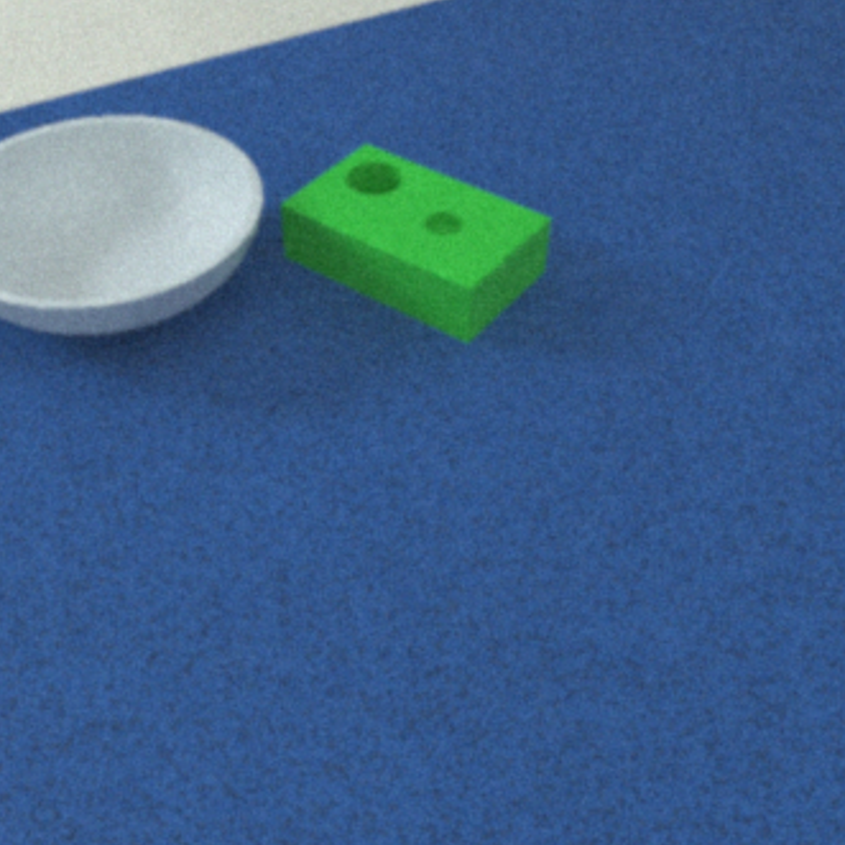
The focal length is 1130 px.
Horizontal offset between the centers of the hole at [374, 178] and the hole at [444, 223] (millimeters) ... 30 millimeters
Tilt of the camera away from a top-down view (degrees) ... 46°
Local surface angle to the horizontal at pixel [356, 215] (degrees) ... 0°
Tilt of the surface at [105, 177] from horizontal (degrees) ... 46°
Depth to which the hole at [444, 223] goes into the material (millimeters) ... 4 millimeters
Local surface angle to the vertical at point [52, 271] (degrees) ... 90°
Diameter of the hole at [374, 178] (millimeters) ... 17 millimeters
